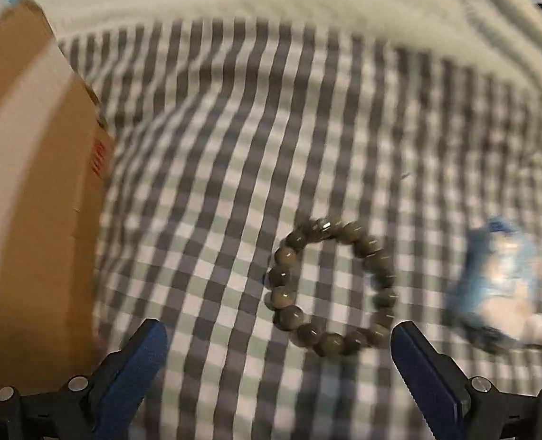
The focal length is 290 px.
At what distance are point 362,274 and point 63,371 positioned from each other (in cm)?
15.5

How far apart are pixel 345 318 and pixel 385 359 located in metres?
0.03

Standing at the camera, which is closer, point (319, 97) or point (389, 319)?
point (389, 319)

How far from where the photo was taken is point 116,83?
0.607ft

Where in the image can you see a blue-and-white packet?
(498, 278)

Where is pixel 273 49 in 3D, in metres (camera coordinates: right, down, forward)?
(0.001, -0.118, 0.177)

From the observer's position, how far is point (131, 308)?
13.6 centimetres

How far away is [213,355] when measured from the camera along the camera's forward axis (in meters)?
0.12

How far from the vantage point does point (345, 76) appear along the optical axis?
0.17m

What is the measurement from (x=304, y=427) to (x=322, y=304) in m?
0.06

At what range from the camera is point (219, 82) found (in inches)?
7.00

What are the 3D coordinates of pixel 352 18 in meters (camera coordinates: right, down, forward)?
(0.058, -0.151, 0.173)

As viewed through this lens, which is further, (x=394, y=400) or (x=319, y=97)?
(x=319, y=97)

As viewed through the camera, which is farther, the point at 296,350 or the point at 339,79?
the point at 339,79

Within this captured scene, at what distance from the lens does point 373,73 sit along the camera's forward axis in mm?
169

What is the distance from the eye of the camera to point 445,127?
0.16 m

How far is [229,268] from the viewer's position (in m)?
0.14

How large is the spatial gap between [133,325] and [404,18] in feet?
0.92

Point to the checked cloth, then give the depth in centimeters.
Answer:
(241, 144), 16.6 centimeters
